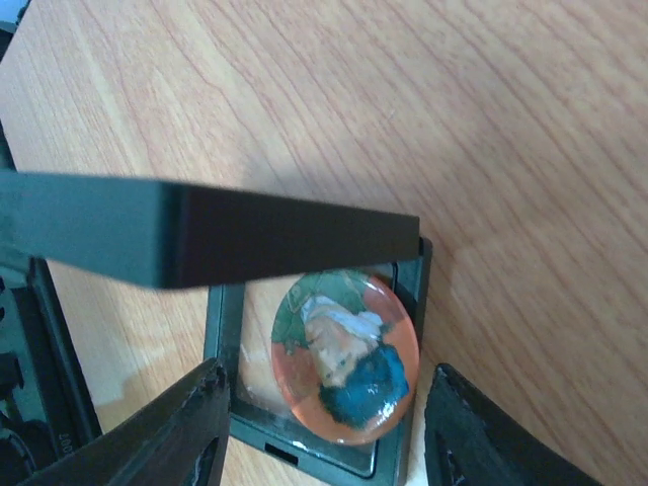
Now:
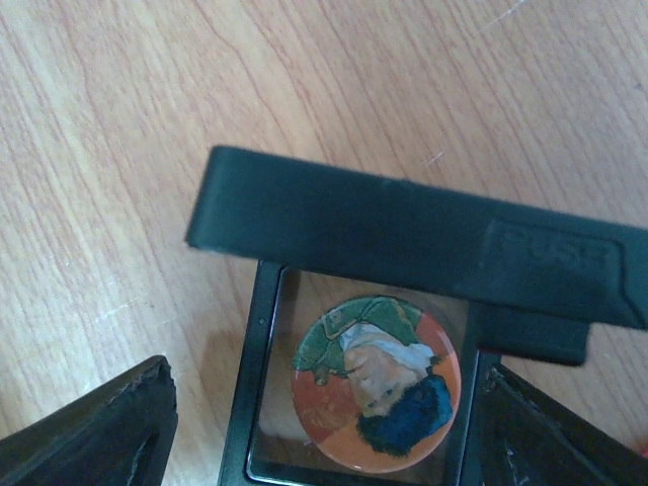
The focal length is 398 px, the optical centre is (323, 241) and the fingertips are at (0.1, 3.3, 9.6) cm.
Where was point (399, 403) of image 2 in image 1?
[353, 374]
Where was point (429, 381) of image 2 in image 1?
[380, 351]
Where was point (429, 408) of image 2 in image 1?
[382, 381]
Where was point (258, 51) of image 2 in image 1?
[232, 82]
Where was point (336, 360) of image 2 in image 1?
[299, 332]
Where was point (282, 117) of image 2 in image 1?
[256, 131]
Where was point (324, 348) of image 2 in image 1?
[289, 321]
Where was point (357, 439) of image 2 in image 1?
[320, 408]
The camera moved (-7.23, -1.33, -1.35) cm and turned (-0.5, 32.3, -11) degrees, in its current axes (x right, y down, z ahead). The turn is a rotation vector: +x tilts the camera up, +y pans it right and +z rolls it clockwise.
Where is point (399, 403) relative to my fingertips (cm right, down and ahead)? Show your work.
In image 1: (353, 374)
Lens distortion: small
Corrected for the turn = (353, 374) rotated by (0.5, -32.3, 11) degrees = (81, 369)
Shift in x = 81 - 399 = -318 px
Pixels from centre = 81 - 323 = -242 px
Depth = (focal length * move right - pixels from centre * move ahead) / shift = (398 * (-7.23) - (-242) * (-1.35)) / (-318) = (-2877.54 - 326.7) / (-318) = -3204.24 / (-318) = 10.1 cm
Right of the camera = (x - centre x) * depth / focal length = (399 - 323) * 10.1 / 398 = 1.9 cm
Down from the camera = (y - centre y) * depth / focal length = (403 - 241) * 10.1 / 398 = 4.1 cm
Offset = (right, down, depth) - fingertips = (1.9, 4.1, 10.1) - (0.1, 3.3, 9.6) = (1.8, 0.8, 0.5) cm
Between the fingers? maybe
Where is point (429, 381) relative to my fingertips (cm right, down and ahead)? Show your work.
In image 1: (380, 351)
Lens distortion: small
Corrected for the turn = (380, 351) rotated by (0.5, -32.3, 11) degrees = (121, 344)
Shift in x = 121 - 429 = -308 px
Pixels from centre = 121 - 323 = -202 px
Depth = (focal length * move right - pixels from centre * move ahead) / shift = (398 * (-7.23) - (-202) * (-1.35)) / (-308) = (-2877.54 - 272.7) / (-308) = -3150.24 / (-308) = 10.2 cm
Right of the camera = (x - centre x) * depth / focal length = (429 - 323) * 10.2 / 398 = 2.7 cm
Down from the camera = (y - centre y) * depth / focal length = (381 - 241) * 10.2 / 398 = 3.6 cm
Offset = (right, down, depth) - fingertips = (2.7, 3.6, 10.2) - (0.1, 3.3, 9.6) = (2.6, 0.3, 0.6) cm
Between the fingers? maybe
